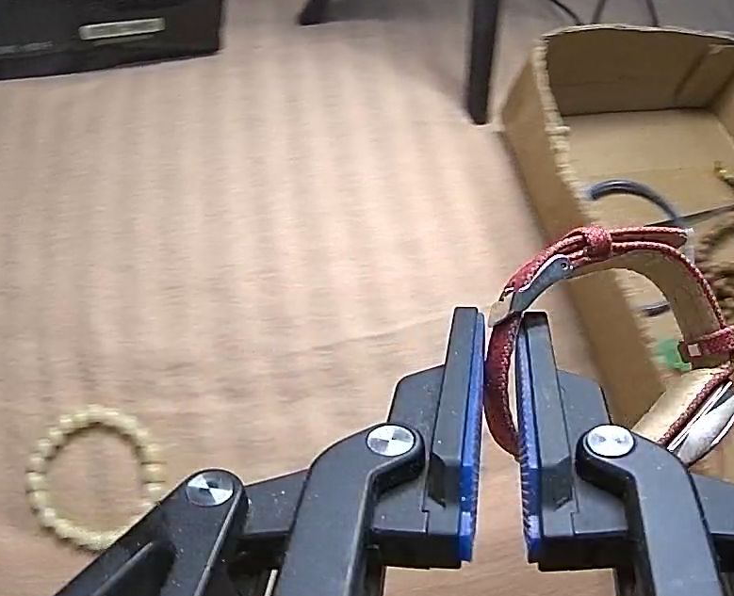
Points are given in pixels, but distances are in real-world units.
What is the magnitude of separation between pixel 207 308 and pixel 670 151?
0.265 metres

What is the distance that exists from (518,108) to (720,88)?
15.6 cm

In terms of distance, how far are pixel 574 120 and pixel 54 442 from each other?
0.308 metres

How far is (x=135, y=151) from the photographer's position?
0.269m

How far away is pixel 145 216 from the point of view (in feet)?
0.844

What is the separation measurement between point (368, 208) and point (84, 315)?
0.142 meters

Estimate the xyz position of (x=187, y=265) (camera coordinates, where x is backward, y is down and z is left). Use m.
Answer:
(-0.251, -0.012, 0.080)

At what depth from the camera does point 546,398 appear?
9.0 cm

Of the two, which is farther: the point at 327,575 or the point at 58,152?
the point at 58,152

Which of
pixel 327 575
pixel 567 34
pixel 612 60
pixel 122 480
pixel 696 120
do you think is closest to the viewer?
pixel 327 575

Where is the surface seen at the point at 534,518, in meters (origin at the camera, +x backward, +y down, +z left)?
(-0.073, 0.031, -0.021)

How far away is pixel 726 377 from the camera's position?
11.3 centimetres

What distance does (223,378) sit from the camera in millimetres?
233

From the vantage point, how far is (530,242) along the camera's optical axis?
0.890 feet

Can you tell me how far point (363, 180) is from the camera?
27.7 cm

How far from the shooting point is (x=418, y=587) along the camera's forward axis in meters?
0.207

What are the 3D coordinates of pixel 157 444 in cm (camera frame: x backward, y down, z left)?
(-22.0, 6.1, 8.6)

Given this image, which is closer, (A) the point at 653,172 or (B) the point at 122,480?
(B) the point at 122,480

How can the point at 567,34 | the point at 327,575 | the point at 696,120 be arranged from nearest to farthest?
the point at 327,575 → the point at 567,34 → the point at 696,120

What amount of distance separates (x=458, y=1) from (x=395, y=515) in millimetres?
347

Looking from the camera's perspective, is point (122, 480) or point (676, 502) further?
point (122, 480)

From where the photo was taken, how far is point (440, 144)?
29.1 centimetres
